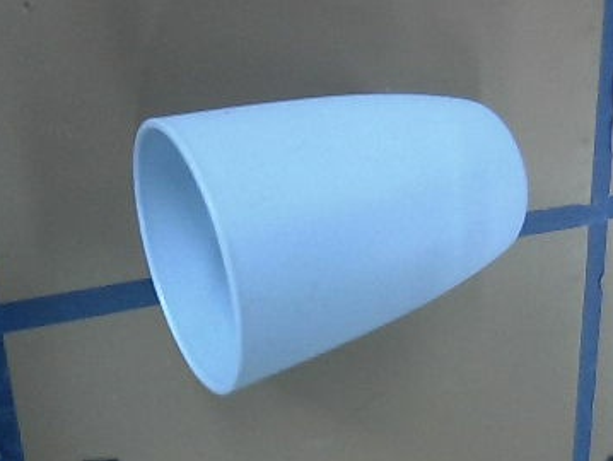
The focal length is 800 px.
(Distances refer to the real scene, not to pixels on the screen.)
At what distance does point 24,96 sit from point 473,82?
0.507 feet

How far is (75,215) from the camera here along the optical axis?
0.249 metres

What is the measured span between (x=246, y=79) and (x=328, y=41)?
3.1 centimetres

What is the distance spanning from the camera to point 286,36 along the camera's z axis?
26.3cm

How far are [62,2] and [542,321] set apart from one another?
8.72 inches

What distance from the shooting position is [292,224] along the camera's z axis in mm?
194

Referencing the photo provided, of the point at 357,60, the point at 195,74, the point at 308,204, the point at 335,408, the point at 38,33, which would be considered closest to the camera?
the point at 308,204

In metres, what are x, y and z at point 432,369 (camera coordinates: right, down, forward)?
(0.051, 0.056, 0.317)

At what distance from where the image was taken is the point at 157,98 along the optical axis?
25.1 centimetres

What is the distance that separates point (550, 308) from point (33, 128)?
21.5 cm

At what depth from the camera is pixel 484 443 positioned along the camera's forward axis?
337mm

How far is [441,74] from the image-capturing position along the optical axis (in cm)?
28.8

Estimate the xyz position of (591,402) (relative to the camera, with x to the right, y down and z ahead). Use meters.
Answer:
(0.129, 0.077, 0.356)

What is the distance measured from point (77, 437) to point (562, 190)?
20.7 centimetres

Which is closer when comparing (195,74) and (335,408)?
(195,74)

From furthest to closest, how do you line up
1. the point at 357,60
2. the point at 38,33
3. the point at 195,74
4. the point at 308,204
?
the point at 357,60, the point at 195,74, the point at 38,33, the point at 308,204

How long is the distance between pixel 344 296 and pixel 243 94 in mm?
88

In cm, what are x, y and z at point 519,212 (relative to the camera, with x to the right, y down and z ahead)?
(6.6, -0.5, 24.8)

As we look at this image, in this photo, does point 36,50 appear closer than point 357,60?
Yes

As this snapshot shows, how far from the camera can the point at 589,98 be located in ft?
1.035

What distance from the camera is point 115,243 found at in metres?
0.256

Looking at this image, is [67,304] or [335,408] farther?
[335,408]

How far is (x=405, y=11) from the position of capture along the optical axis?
27.7cm
